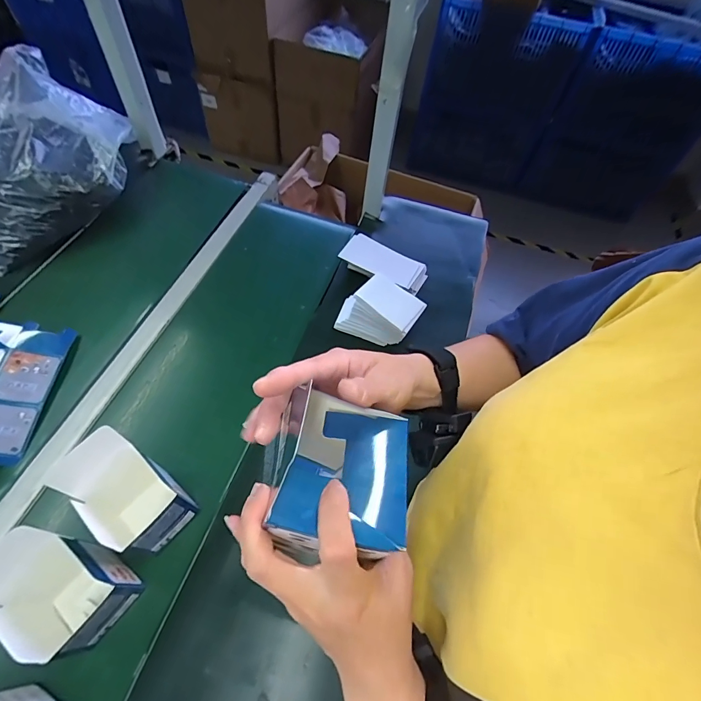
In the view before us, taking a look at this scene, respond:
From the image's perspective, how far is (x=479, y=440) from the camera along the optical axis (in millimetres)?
262

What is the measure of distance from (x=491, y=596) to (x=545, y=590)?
0.029 meters

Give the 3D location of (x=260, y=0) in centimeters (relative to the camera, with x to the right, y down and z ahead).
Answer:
(-31.2, -121.1, 131.9)

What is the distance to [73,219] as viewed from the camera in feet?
2.398

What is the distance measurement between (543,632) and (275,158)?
6.658ft

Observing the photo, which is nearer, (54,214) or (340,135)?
(54,214)

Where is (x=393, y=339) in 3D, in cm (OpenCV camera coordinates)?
(7.6, -1.9, 67.4)

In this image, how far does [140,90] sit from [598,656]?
3.567ft

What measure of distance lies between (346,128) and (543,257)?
1.049m

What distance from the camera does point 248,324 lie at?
2.384ft

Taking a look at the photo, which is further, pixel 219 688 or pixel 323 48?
pixel 323 48

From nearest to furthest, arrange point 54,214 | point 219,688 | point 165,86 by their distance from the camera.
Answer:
point 219,688 < point 54,214 < point 165,86

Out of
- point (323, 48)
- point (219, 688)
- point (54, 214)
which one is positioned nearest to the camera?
point (219, 688)

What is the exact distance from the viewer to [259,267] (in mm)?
783

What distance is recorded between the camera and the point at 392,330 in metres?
0.646

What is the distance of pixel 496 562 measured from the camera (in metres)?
0.215

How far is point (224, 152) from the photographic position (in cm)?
183.4

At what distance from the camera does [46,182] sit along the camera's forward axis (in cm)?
68.4

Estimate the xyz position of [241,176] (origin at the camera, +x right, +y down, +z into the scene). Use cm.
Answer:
(-54.4, -87.2, 190.5)

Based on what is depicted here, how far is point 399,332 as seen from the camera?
63.5 cm

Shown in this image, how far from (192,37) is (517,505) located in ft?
6.564

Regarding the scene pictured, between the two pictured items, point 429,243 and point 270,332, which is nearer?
point 270,332

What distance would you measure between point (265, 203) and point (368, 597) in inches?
34.26
